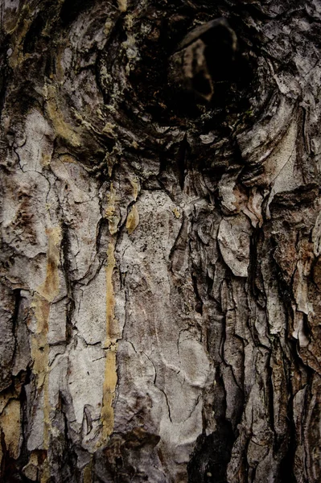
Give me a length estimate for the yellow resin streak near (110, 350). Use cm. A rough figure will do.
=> 14 cm
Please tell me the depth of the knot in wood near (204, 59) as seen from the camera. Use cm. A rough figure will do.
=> 24 cm
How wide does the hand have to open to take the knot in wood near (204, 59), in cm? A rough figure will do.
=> 4 cm
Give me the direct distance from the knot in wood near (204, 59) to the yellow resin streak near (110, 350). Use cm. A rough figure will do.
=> 20 cm
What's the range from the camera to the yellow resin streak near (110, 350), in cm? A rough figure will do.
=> 30 cm
